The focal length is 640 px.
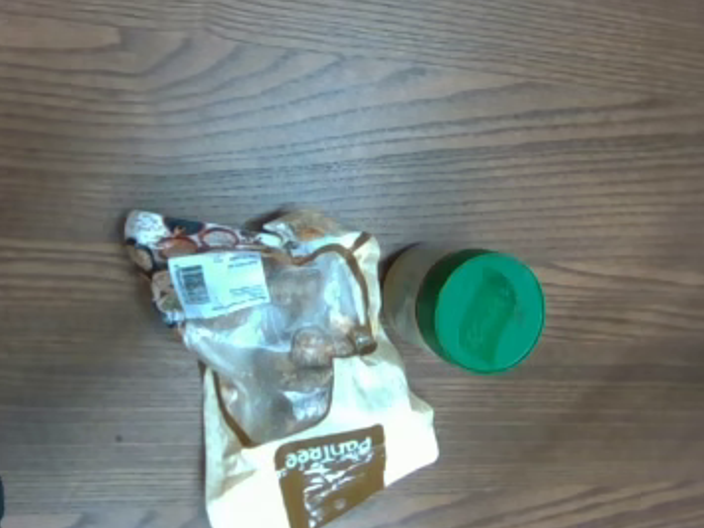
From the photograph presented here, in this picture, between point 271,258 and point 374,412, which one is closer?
point 271,258

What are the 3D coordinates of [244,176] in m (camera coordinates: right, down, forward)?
(-0.065, -0.052, 0.385)

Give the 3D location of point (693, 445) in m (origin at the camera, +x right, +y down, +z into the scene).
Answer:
(0.260, 0.139, 0.499)

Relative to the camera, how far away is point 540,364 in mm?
455

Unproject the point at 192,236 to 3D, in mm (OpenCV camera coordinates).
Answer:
(-86, -15, 342)

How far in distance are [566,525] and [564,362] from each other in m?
0.12

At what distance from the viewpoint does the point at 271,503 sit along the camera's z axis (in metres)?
0.38

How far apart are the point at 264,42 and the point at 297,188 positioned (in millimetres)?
89

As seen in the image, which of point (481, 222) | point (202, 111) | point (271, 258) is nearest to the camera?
point (271, 258)

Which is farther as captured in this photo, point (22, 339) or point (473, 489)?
point (473, 489)

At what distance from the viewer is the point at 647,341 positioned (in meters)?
0.48

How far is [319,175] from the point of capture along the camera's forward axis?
0.40 metres

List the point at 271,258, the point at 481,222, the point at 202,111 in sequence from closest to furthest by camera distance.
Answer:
the point at 271,258
the point at 202,111
the point at 481,222

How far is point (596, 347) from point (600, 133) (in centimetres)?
15.1

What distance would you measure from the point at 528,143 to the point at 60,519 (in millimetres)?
378

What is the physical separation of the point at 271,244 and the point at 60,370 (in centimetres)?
14.5

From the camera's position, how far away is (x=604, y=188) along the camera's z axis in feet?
1.50

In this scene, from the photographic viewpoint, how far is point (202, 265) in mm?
341

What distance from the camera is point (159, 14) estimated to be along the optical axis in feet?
1.19

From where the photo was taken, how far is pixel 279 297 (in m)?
0.36

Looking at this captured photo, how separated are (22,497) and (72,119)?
221mm

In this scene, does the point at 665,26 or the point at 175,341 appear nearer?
the point at 175,341

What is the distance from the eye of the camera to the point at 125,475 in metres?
0.38
